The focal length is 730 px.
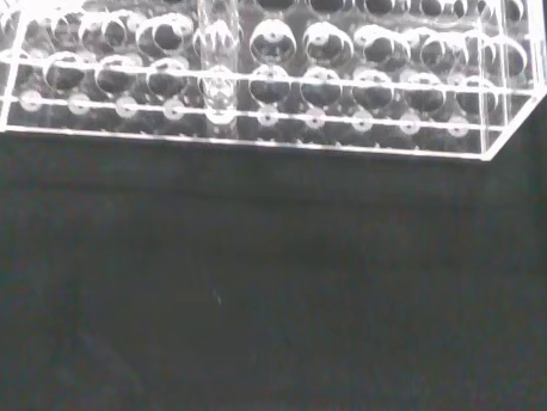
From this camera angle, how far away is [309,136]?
371 mm

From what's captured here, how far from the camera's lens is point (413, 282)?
349mm

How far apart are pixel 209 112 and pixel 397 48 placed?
91mm

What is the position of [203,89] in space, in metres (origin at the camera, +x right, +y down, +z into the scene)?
(-0.033, -0.054, 0.339)

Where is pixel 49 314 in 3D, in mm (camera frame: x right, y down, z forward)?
(-104, 51, 337)

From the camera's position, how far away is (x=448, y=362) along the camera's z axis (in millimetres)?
337

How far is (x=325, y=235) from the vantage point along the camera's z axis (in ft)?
1.17

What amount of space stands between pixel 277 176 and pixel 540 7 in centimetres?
14.0

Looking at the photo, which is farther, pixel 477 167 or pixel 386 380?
pixel 477 167

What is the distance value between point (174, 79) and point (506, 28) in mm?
152

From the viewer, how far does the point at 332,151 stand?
371 mm

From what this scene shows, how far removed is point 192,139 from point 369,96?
0.09m

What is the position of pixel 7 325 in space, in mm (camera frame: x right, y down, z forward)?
(-122, 55, 335)

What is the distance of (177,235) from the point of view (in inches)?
13.87

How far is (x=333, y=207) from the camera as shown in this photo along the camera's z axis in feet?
1.18

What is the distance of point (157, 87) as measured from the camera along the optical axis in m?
0.34

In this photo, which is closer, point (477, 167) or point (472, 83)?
point (472, 83)

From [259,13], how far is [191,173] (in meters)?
0.09

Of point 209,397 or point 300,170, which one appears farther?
point 300,170

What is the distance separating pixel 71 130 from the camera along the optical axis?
368 millimetres

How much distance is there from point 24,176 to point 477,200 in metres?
0.22
